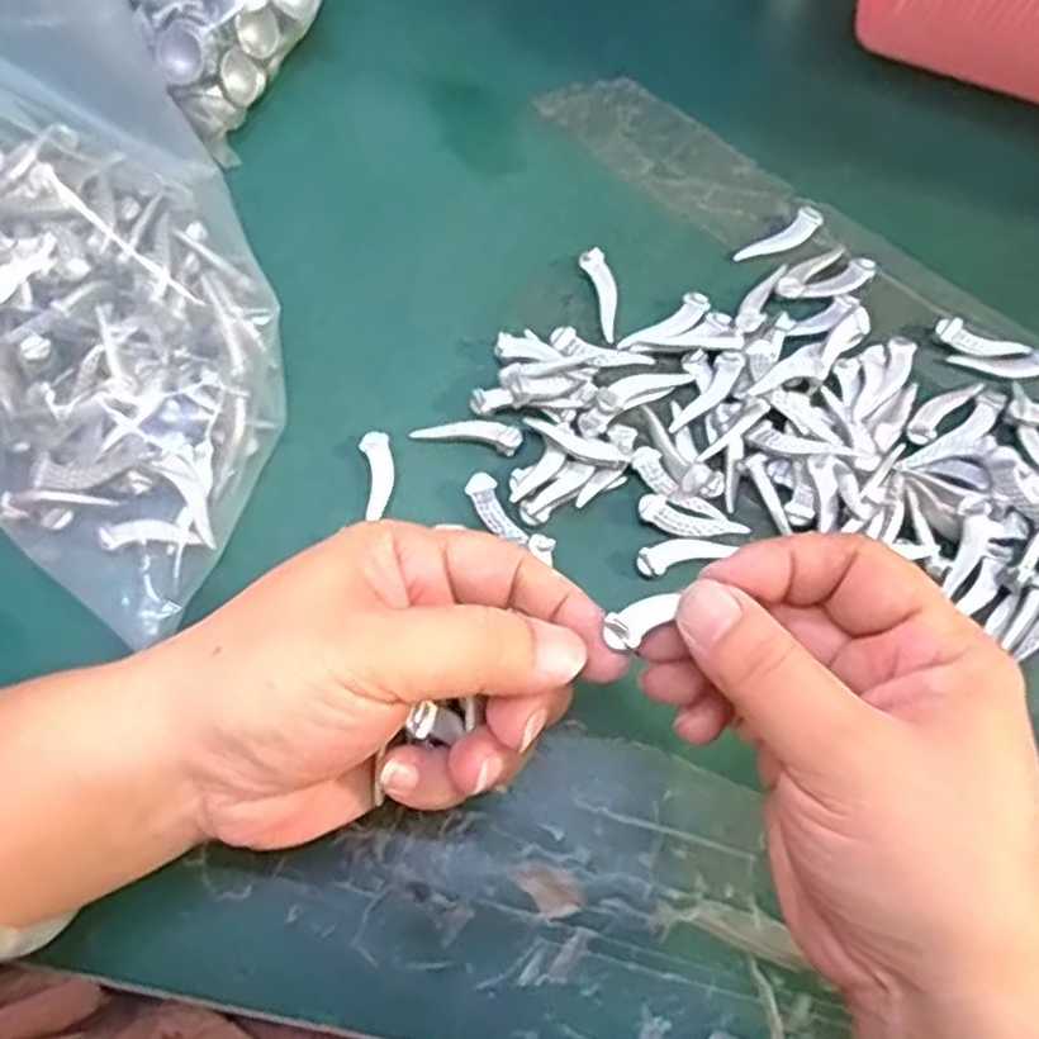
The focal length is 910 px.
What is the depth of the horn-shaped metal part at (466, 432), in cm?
32.5
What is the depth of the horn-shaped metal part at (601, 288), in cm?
34.9
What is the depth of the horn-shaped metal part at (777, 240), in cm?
36.2
